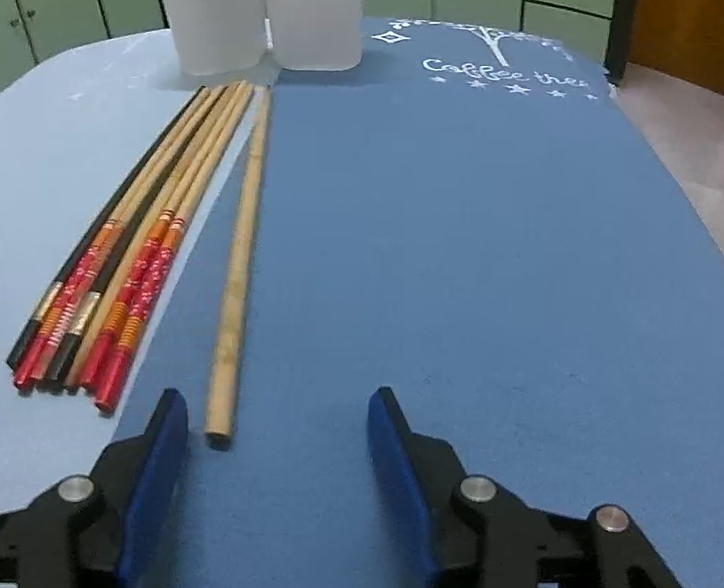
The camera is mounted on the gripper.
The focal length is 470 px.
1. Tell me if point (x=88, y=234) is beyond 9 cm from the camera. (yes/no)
Yes
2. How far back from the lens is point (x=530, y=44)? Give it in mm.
About 368 mm.
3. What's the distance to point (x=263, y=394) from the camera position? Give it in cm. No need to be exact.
Roughly 13 cm.
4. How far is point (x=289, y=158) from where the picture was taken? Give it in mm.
I'd estimate 223 mm.
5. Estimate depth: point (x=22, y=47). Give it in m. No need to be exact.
I'd estimate 1.13 m.
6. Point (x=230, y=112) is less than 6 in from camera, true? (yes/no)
No
